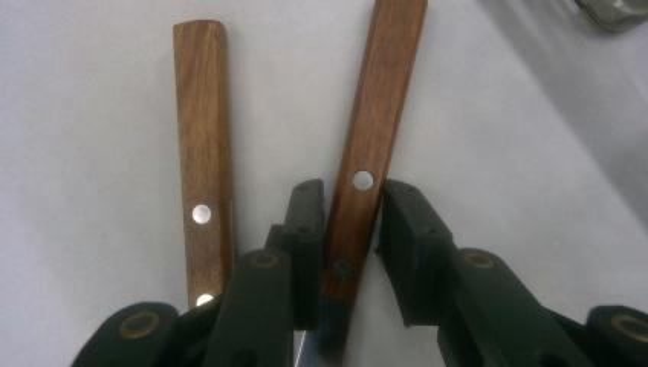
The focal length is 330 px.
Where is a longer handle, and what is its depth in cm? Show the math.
Location: (199, 34)
Edges: (181, 164), (230, 161)
Size in pixels = sqrt((230 - 181)^2 + (164 - 161)^2) = 49 px
Physical size ≈ 1.5 cm
Distance = focal length * physical size / size in pixels = 330 * 1.5 / 49 = 10.1 cm
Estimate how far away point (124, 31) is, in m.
0.115
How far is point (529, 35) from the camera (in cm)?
11.0
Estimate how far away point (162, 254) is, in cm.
11.3
